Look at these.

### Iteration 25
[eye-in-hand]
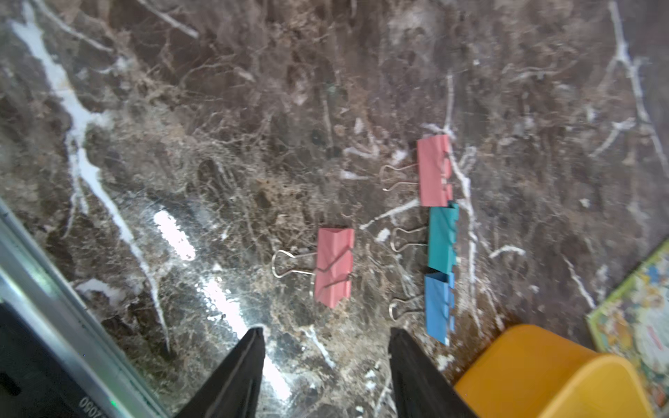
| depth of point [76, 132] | 13.6 cm |

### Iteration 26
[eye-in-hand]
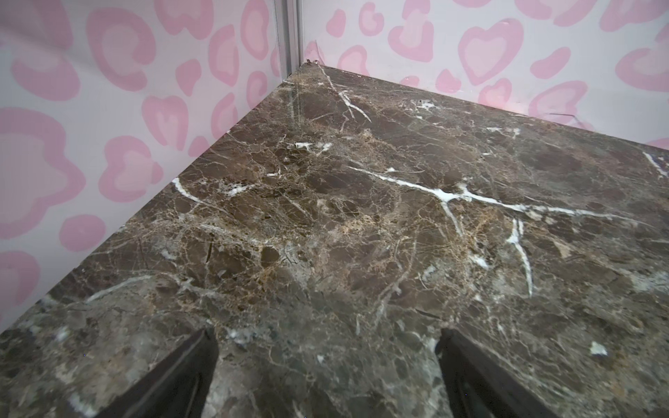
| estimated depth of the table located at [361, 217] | 21.8 cm |
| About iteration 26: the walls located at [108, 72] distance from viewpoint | 20.9 cm |
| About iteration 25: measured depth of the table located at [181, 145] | 15.0 cm |
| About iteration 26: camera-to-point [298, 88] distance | 36.1 cm |
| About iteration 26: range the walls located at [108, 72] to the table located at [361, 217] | 25.8 cm |
